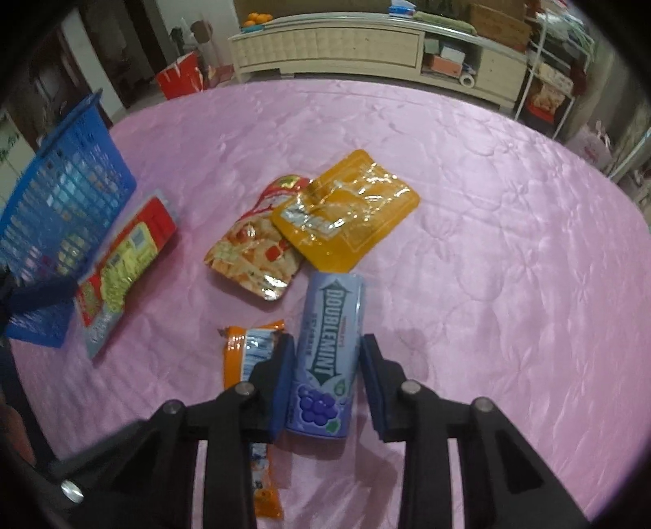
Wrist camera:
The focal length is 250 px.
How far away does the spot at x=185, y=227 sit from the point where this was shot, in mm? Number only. 182
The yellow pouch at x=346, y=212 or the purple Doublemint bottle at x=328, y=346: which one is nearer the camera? purple Doublemint bottle
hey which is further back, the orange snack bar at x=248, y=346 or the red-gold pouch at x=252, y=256 red-gold pouch
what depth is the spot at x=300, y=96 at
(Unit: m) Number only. 0.25
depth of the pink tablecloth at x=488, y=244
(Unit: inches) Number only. 6
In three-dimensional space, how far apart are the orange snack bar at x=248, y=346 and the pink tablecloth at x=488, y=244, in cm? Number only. 17
